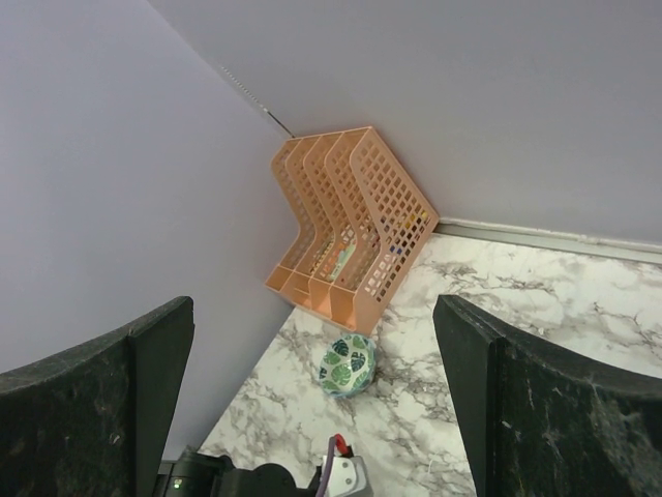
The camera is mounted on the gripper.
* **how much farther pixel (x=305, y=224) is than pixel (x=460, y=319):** 0.936 metres.
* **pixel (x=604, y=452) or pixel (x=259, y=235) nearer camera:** Pixel (x=604, y=452).
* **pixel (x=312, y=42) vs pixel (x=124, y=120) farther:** Pixel (x=124, y=120).
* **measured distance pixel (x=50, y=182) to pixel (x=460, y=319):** 0.870 metres.
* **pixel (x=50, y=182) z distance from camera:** 0.760 metres.
